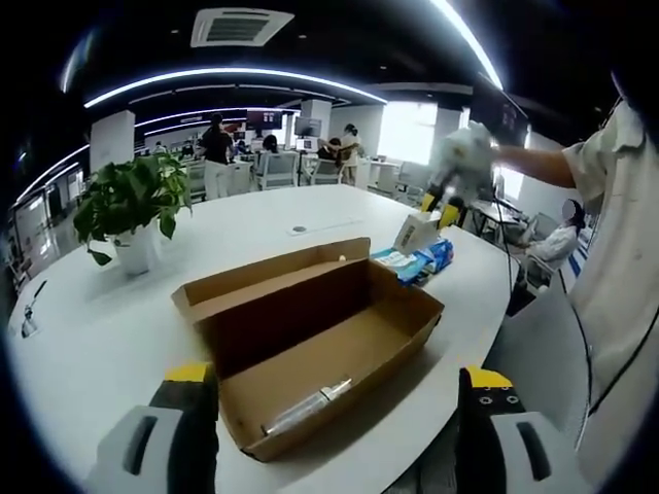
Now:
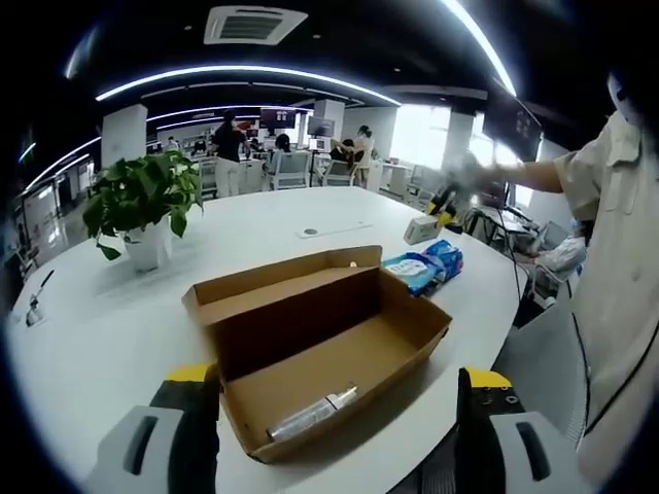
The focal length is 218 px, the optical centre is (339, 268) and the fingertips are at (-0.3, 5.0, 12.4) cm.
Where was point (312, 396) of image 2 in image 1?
[306, 390]
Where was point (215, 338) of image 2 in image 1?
[207, 335]
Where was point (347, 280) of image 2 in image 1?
[336, 272]
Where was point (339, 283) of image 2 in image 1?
[327, 275]
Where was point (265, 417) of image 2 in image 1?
[259, 413]
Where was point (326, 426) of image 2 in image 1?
[321, 420]
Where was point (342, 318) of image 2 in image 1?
[333, 311]
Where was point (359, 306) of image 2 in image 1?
[350, 298]
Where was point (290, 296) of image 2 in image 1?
[278, 290]
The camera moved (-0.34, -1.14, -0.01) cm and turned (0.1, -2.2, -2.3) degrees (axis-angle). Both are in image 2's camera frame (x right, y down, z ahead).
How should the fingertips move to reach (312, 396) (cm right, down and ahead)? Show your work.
Same point in image 1: (306, 390)
Lens distortion: too large to triangulate
Depth ~ 24.3 cm
Right of the camera ~ -3.5 cm
Down from the camera ~ 16.5 cm
From the fingertips = (right, down, depth) - fingertips = (-3.5, 16.5, 24.3) - (-0.3, 5.0, 12.4) = (-3.2, 11.5, 11.9) cm
Between the fingers? no
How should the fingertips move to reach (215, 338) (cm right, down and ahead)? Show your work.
Same point in image 1: (207, 335)
Lens distortion: too large to triangulate
Depth ~ 22.1 cm
Right of the camera ~ -14.9 cm
Down from the camera ~ 8.3 cm
From the fingertips = (right, down, depth) - fingertips = (-14.9, 8.3, 22.1) - (-0.3, 5.0, 12.4) = (-14.6, 3.3, 9.7) cm
Between the fingers? no
